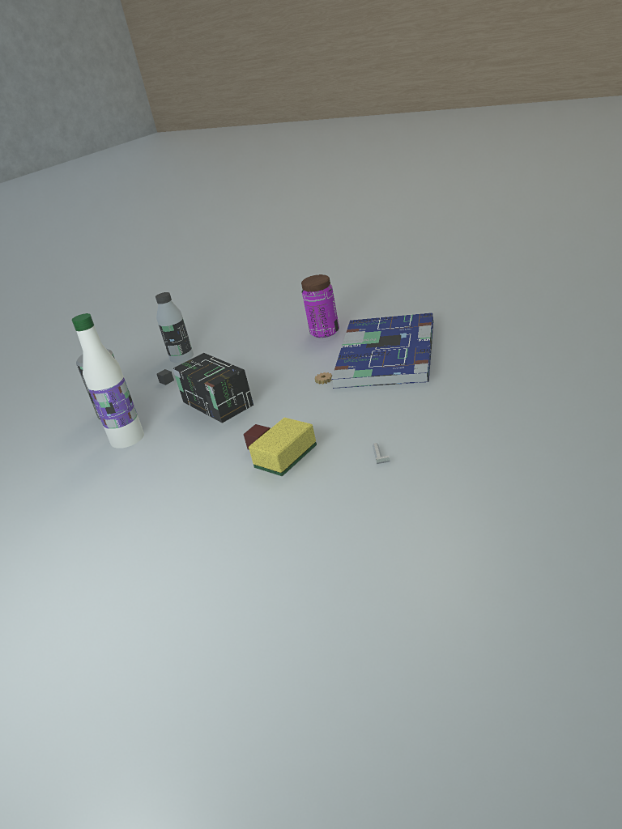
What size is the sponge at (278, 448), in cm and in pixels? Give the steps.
Actual span ≈ 10.2 cm
Opposite edges: (257, 468), (307, 423)
Span in the image = √((307 − 257)² + (468 − 423)²) = 67 px
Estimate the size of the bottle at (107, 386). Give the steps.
Actual span ≈ 23.5 cm
Opposite edges: (79, 315), (131, 445)
Span in the image = √((131 − 79)² + (445 − 315)²) = 140 px
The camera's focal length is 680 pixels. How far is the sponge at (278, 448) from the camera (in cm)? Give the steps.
Distance = focal length × actual span / span in the image = 680 × 10.2 / 67 = 103.5 cm
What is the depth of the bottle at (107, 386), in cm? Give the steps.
Distance = focal length × actual span / span in the image = 680 × 23.5 / 140 = 114.1 cm
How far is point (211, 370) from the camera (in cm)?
118.7
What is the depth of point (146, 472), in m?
1.081
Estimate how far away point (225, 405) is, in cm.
116.3
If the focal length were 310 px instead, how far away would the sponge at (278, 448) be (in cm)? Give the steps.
Distance = focal length × actual span / span in the image = 310 × 10.2 / 67 = 47.2 cm
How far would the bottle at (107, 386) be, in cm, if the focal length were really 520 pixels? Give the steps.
Distance = focal length × actual span / span in the image = 520 × 23.5 / 140 = 87.3 cm
